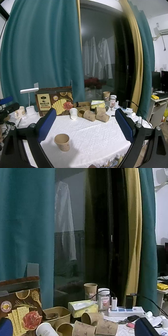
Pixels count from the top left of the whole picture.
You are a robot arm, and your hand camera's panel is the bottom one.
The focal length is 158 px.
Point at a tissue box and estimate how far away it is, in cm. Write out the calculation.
Pixel: (82, 306)
Opposite edges: (70, 310), (98, 307)
Size in pixels = √((98 - 70)² + (310 - 307)²) = 28 px
Actual size ≈ 14.0 cm
Distance = focal length · actual size / size in pixels = 158 · 14.0 / 28 = 79.0 cm
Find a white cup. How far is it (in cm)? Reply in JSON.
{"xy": [48, 334], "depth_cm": 56.1}
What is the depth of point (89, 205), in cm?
144.0
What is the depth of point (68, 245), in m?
1.523
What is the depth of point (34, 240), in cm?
64.7
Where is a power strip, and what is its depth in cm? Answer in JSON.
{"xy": [126, 311], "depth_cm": 78.5}
